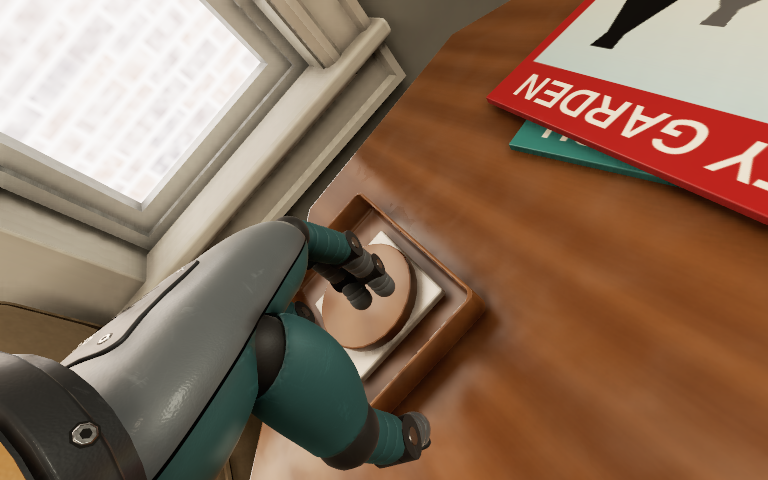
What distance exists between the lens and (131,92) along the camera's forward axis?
1.40 metres

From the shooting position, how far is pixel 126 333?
0.248 ft

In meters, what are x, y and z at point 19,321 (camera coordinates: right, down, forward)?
(-0.425, 0.095, 0.402)

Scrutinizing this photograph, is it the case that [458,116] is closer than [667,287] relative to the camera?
No

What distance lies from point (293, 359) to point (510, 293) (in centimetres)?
19.5

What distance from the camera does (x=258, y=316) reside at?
93 millimetres

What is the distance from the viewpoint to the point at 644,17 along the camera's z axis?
27.4 cm

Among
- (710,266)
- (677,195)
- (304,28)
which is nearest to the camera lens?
(710,266)

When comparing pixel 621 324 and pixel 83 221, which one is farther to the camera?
pixel 83 221

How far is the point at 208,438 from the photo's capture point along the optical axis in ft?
0.23

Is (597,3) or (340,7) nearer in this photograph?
(597,3)

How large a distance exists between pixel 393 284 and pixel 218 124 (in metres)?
0.51

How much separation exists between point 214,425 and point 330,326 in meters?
0.23

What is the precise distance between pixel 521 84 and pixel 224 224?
0.45m

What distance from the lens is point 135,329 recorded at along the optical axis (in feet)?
0.25

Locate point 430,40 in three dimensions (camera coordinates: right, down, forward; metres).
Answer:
(0.080, -0.345, 0.596)

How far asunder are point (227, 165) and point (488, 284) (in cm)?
49.1

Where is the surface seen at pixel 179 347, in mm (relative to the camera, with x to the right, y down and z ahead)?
(-44, 23, 73)

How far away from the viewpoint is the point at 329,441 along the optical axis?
0.335 ft

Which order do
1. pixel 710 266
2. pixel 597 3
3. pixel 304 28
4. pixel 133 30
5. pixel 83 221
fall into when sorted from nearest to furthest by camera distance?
pixel 710 266 < pixel 597 3 < pixel 304 28 < pixel 83 221 < pixel 133 30

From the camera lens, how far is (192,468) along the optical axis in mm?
66

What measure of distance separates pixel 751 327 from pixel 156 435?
249 mm

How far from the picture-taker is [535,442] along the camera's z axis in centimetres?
19.9
